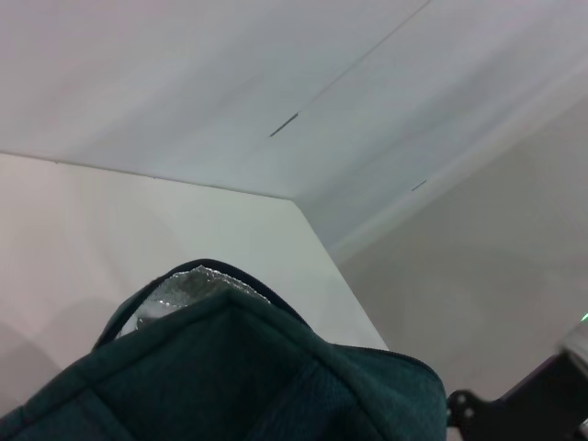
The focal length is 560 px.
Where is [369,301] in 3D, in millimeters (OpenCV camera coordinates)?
(249, 240, 1712)

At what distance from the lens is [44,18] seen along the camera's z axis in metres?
0.35

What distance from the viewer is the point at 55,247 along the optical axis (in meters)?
0.42

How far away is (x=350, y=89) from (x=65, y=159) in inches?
13.58

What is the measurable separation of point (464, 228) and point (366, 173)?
2.340ft

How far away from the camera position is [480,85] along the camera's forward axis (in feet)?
3.07

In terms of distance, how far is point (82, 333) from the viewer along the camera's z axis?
391 mm

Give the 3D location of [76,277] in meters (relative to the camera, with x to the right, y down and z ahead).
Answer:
(-0.157, 0.040, 0.419)

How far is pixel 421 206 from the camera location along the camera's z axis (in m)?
1.61

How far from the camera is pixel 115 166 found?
1.777 ft

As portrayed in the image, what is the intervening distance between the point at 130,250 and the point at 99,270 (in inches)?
2.00

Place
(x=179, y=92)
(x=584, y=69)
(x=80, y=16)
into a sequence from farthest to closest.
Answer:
(x=584, y=69), (x=179, y=92), (x=80, y=16)

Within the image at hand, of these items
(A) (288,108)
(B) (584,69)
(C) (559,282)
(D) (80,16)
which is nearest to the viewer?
(D) (80,16)

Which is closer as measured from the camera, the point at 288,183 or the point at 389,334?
the point at 288,183

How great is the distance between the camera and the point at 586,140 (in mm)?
1528

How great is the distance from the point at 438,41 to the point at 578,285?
3.675 ft

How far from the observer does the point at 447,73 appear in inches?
31.88

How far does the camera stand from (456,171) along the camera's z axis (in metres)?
1.44

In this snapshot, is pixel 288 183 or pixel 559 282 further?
pixel 559 282

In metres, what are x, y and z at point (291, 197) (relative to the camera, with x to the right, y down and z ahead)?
(0.006, -0.043, 0.911)

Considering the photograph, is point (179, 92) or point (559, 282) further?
point (559, 282)

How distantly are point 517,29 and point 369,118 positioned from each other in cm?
24.7

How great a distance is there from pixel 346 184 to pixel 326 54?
45.9 centimetres
